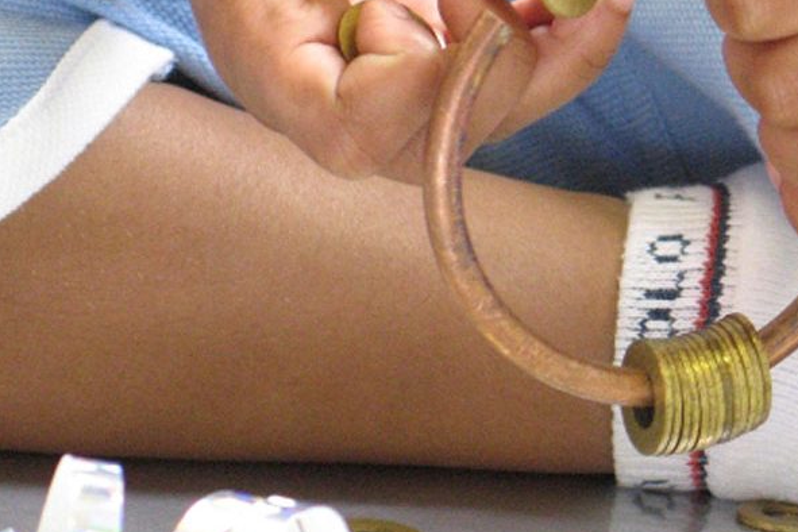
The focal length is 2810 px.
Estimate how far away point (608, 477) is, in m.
0.66
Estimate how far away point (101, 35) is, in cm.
63.1
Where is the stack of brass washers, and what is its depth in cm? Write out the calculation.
Pixel: (700, 388)
Endpoints: (628, 434), (762, 347)
Size in the image = sqrt((762 - 628)**2 + (434 - 347)**2) = 160 px
Actual size ~ 2.8 cm
Distance = focal length * actual size / size in the image = 2810 * 2.8 / 160 = 49.2 cm
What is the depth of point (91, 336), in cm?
62.2
